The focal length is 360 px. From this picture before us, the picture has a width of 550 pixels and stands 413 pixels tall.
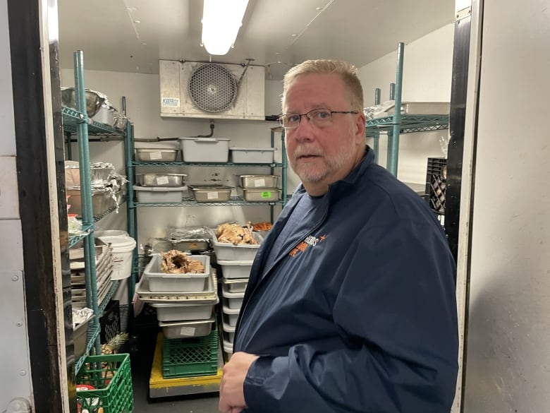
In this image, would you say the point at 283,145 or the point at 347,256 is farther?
the point at 283,145

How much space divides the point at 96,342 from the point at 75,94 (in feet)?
4.23

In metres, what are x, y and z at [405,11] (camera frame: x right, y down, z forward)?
(0.67, -1.00, 1.86)

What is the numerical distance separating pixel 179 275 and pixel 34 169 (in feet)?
5.60

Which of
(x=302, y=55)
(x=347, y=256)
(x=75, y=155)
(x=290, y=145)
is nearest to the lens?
(x=347, y=256)

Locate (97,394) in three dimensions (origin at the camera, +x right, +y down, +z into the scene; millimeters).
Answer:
(-781, 826, 1597)

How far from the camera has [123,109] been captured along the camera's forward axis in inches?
127

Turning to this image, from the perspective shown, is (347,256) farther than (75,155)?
No

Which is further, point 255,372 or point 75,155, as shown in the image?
point 75,155

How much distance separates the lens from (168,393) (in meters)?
2.46

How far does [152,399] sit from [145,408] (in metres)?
0.08

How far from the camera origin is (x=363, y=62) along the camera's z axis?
2.92 metres

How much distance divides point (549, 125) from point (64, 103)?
197 centimetres

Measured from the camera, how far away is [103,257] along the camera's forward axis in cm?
214

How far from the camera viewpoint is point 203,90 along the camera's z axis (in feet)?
9.05

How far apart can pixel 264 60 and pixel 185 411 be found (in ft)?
8.39

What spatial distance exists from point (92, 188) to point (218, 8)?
1.23 meters

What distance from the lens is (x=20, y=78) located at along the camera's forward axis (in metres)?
0.69

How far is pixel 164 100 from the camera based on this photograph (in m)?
2.75

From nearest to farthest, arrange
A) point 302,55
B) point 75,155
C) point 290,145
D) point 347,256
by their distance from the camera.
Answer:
point 347,256
point 290,145
point 302,55
point 75,155

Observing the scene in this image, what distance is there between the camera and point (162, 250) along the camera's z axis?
320 centimetres

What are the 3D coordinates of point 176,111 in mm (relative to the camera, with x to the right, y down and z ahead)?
(-750, -721, 2764)

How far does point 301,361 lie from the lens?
2.39 feet
